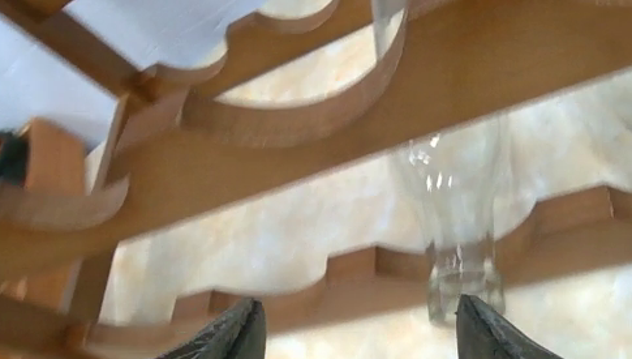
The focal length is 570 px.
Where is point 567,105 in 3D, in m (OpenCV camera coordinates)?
(0.124, -0.037, 0.269)

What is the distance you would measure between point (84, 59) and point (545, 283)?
0.348 meters

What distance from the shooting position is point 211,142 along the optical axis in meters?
0.161

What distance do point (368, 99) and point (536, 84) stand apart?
0.041m

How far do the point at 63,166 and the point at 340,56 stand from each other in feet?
0.889

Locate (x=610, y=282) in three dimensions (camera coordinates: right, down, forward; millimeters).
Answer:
(121, 42, 216)

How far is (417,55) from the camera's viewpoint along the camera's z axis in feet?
0.427

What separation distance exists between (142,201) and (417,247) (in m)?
0.146

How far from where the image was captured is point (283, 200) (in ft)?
1.175

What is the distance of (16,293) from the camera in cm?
40.1

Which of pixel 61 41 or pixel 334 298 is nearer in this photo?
pixel 334 298

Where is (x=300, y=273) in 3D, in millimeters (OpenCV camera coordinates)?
(-8, 54, 321)

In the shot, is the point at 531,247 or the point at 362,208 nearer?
the point at 531,247

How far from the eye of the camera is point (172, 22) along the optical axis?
0.498 meters

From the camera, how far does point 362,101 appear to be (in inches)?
5.79

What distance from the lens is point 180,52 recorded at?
1.679 ft

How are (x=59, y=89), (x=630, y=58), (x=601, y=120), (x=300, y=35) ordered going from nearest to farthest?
(x=630, y=58), (x=601, y=120), (x=300, y=35), (x=59, y=89)

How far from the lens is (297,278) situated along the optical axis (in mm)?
320

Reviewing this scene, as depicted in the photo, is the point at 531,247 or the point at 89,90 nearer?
the point at 531,247

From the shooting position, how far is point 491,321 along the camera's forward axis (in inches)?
4.55

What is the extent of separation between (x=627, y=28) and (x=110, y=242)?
175 mm

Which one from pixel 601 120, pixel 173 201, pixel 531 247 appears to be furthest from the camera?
pixel 601 120

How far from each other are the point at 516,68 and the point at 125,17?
0.428 metres
